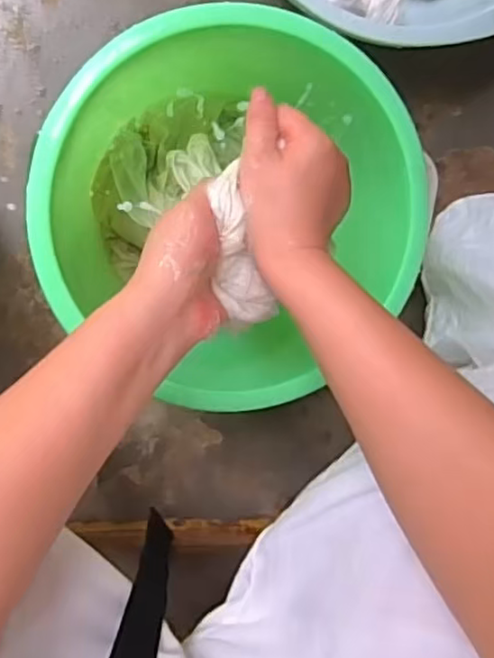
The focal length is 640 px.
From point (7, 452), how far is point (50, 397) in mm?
33

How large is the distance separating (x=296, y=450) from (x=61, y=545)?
42.6 cm

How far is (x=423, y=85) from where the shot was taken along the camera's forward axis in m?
0.747

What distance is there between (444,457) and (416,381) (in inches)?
1.56

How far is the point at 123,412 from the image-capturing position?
0.366m

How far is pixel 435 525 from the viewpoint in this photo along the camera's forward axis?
1.163ft

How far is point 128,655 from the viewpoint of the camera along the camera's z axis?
0.433m

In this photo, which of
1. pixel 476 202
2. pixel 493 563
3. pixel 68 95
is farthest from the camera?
pixel 476 202

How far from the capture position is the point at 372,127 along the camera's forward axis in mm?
499

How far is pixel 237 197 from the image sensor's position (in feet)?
1.307

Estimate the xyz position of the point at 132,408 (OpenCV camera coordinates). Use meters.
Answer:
(-0.065, 0.043, 0.371)

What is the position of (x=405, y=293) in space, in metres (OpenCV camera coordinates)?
(0.125, -0.031, 0.526)

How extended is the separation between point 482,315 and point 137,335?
0.336 meters

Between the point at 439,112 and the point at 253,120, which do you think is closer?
the point at 253,120

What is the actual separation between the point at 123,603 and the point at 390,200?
35.0 centimetres

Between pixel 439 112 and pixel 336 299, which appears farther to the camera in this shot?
pixel 439 112

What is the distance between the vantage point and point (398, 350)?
14.52 inches

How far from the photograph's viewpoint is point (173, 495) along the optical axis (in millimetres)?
837

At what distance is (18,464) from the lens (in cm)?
32.6

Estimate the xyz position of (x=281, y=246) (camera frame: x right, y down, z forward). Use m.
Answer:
(0.021, -0.052, 0.390)

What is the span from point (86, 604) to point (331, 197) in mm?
303

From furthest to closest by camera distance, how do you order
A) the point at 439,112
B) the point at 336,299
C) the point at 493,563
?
the point at 439,112
the point at 336,299
the point at 493,563

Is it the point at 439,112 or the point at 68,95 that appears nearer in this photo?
the point at 68,95
